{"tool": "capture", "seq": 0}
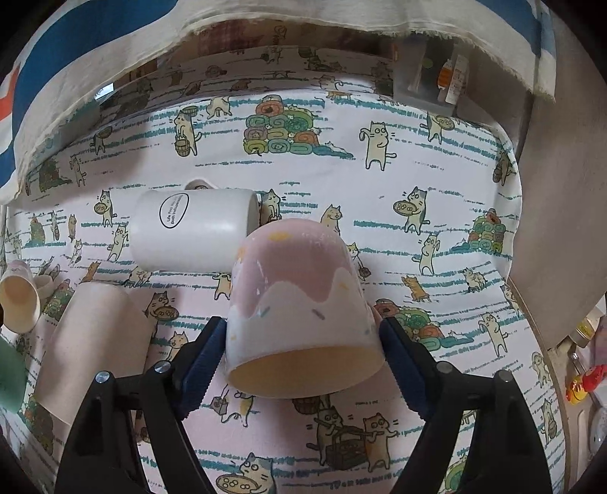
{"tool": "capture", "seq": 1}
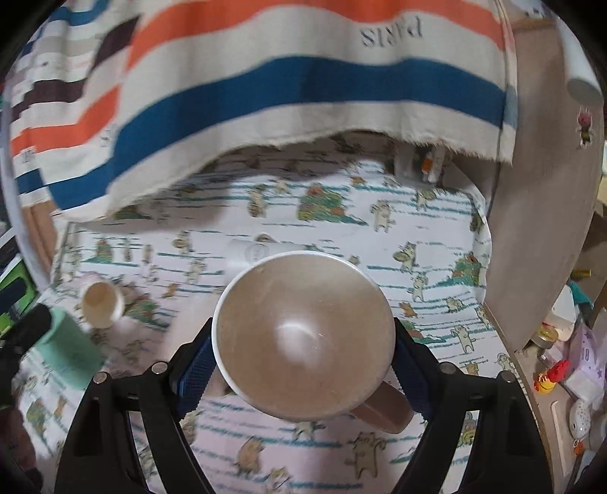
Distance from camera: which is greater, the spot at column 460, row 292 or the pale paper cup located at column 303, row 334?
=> the spot at column 460, row 292
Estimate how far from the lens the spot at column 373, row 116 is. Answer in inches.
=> 11.6 inches
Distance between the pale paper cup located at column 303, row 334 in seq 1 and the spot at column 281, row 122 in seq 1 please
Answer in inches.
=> 9.0 inches
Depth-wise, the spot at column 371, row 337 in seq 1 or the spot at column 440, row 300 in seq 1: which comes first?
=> the spot at column 371, row 337 in seq 1
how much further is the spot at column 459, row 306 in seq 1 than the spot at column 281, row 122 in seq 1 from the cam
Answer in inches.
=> 3.4 inches
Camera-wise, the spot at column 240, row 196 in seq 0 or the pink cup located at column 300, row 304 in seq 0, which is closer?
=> the pink cup located at column 300, row 304 in seq 0
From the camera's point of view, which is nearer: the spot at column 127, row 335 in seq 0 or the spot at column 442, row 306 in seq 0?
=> the spot at column 127, row 335 in seq 0
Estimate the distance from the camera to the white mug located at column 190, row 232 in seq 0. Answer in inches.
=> 6.5 inches
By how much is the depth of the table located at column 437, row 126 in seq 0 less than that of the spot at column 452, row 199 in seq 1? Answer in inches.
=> 5.3 inches
